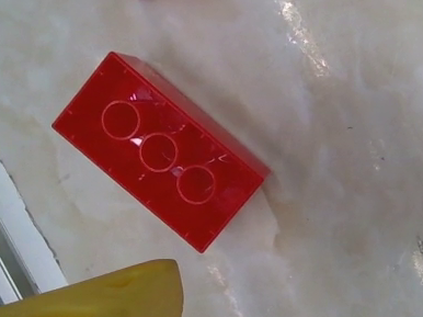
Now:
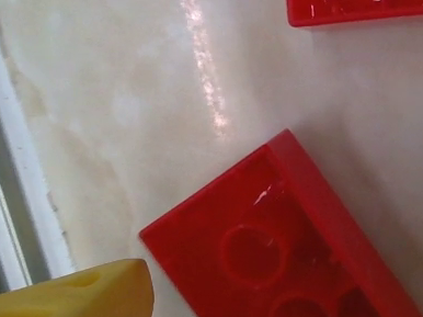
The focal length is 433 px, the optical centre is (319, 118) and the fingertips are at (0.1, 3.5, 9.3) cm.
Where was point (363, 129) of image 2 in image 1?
[183, 48]
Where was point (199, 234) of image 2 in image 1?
[88, 116]
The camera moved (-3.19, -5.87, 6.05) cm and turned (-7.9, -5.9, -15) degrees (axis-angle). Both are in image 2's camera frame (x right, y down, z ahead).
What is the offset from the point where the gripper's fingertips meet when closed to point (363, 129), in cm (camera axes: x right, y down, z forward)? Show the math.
Match in image 1: (183, 48)
Lens distortion: small
With the camera's turn undone = (183, 48) rotated by (7.9, 5.9, 15) degrees = (257, -40)
Shift in y = -40 - 129 = -169 px
Pixels from centre = -40 - 118 = -158 px
Depth = (focal length * move down - pixels from centre * move ahead) / shift = (433 * (-5.87) - (-158) * 6.05) / (-169) = (-2541.71 - (-955.9)) / (-169) = -1585.81 / (-169) = 9.4 cm
Right of the camera = (x - centre x) * depth / focal length = (363 - 319) * 9.4 / 433 = 1.0 cm
Down from the camera = (y - centre y) * depth / focal length = (129 - 118) * 9.4 / 433 = 0.2 cm
From the fingertips = (right, down, depth) - fingertips = (1.0, 0.2, 9.4) - (0.1, 3.5, 9.3) = (0.9, -3.3, 0.1) cm
Between the fingers? no
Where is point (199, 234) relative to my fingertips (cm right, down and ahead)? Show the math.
Match in image 1: (88, 116)
Lens distortion: small
With the camera's turn undone = (88, 116) rotated by (7.9, 5.9, 15) degrees = (154, 5)
Shift in y = 5 - 234 = -229 px
Pixels from centre = 5 - 118 = -113 px
Depth = (focal length * move down - pixels from centre * move ahead) / shift = (433 * (-5.87) - (-113) * 6.05) / (-229) = (-2541.71 - (-683.65)) / (-229) = -1858.06 / (-229) = 8.1 cm
Right of the camera = (x - centre x) * depth / focal length = (199 - 319) * 8.1 / 433 = -2.2 cm
Down from the camera = (y - centre y) * depth / focal length = (234 - 118) * 8.1 / 433 = 2.2 cm
From the fingertips = (right, down, depth) - fingertips = (-2.2, 2.2, 8.1) - (0.1, 3.5, 9.3) = (-2.3, -1.3, -1.2) cm
Between the fingers? maybe
